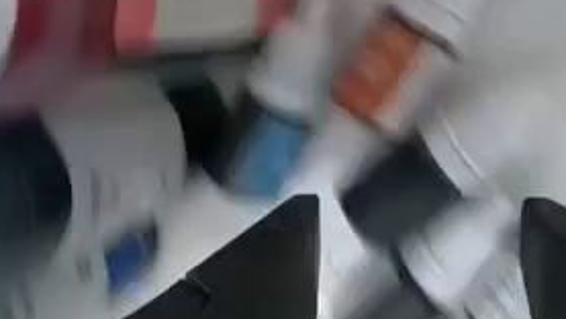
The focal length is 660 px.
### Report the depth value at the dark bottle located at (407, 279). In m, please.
Its depth is about 0.143 meters.

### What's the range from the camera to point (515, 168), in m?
Roughly 0.142 meters from the viewpoint.

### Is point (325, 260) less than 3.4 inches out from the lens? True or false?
false

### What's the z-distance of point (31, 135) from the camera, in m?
It's 0.116 meters away.

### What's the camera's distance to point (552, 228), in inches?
Maybe 3.5 inches.

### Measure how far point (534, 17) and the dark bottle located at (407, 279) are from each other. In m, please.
My estimate is 0.063 meters.

